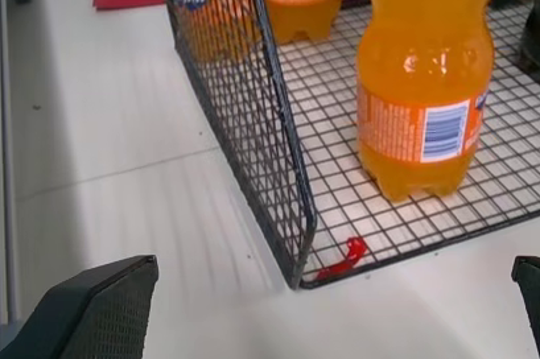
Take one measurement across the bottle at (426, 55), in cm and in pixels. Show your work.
Physical size ≈ 6.0 cm
Edges: (358, 54), (493, 56)
Size in pixels = √((493 - 358)² + (56 - 54)²) = 135 px
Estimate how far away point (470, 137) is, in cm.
25.4
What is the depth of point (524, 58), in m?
0.361
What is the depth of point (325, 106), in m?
0.343
